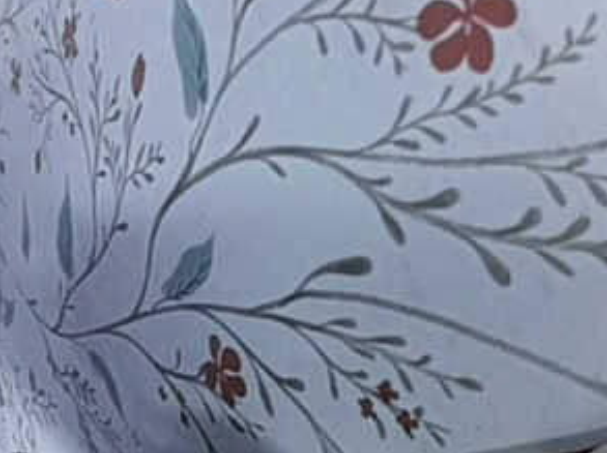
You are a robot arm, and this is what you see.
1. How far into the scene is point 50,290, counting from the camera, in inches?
The depth is 8.9 in.
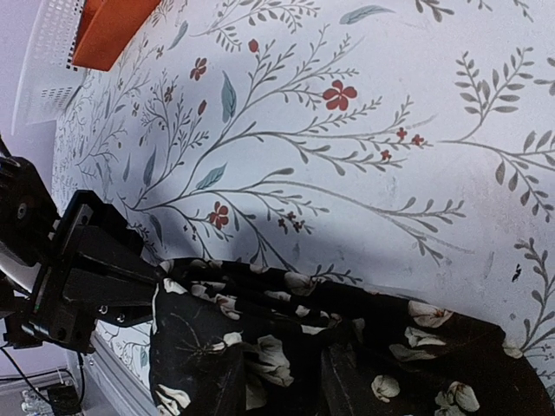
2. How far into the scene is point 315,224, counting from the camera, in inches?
The depth is 4.8 in.
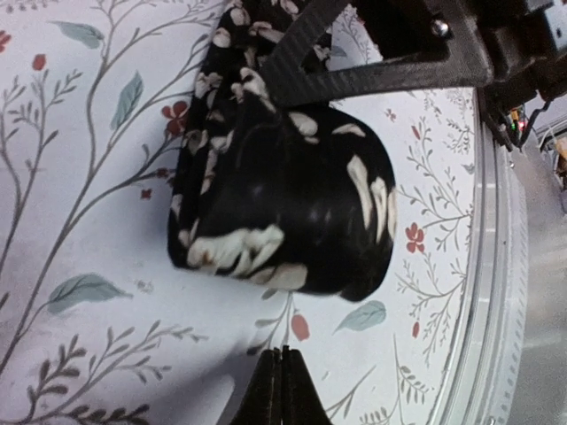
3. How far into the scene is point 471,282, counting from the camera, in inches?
The depth is 6.9 in.
